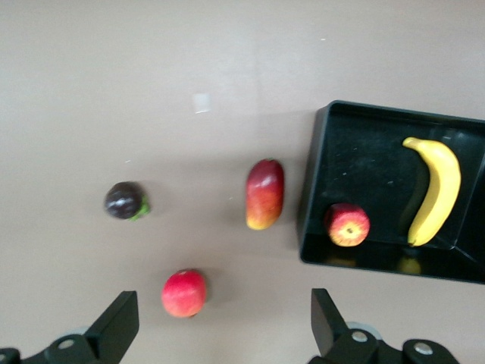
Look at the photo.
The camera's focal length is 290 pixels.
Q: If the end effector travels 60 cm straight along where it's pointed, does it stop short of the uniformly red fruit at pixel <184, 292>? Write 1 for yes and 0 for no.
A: 0
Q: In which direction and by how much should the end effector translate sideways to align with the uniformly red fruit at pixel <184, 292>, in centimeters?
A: Left: 9.4 cm.
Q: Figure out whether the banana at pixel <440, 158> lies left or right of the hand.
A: Right.
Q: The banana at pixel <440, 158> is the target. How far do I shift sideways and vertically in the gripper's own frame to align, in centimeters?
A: Right: 32.0 cm, then up: 7.8 cm.
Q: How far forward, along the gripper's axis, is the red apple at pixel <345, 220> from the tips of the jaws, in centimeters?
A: Approximately 30.8 cm.
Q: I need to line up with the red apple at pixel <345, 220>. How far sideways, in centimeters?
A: Right: 17.3 cm.
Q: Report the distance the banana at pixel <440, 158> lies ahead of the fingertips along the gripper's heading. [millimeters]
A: Approximately 306 mm.
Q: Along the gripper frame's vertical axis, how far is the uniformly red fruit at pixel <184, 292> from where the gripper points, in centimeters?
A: Down: 15.1 cm.
